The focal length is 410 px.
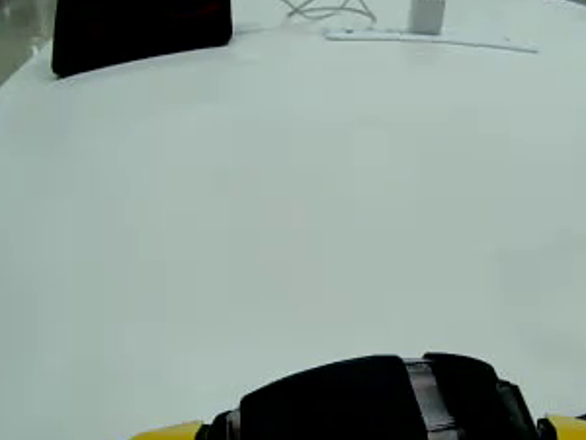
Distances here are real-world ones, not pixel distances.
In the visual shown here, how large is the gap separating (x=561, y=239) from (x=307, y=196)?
15.5 centimetres

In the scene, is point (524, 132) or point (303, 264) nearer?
point (303, 264)

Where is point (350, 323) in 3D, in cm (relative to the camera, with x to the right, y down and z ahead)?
(2.4, 4.6, 17.9)

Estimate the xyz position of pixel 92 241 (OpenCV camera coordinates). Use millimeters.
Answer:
(-119, 12, 224)

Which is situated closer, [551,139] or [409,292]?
[409,292]

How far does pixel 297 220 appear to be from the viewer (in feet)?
0.756

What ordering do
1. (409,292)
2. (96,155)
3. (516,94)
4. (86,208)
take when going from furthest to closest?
1. (516,94)
2. (96,155)
3. (86,208)
4. (409,292)

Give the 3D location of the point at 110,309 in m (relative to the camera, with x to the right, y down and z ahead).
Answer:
(-0.092, 0.043, 0.190)

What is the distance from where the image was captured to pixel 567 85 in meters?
0.390

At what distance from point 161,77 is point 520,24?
0.596 meters

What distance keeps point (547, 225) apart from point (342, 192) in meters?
0.128

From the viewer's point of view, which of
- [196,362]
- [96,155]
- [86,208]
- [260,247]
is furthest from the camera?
[96,155]

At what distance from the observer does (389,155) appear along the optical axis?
276 mm

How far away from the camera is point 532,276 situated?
190 mm

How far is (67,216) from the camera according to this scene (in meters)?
0.242

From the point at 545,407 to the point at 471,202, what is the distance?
5.30 inches

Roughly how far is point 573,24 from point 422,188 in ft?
2.538

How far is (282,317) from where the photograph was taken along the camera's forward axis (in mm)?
184

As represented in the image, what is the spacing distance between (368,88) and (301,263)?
0.695 feet

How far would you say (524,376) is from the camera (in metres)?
0.150

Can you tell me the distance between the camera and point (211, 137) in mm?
298

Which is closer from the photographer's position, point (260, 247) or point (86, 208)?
point (260, 247)

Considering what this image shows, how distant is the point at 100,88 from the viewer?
38.4cm
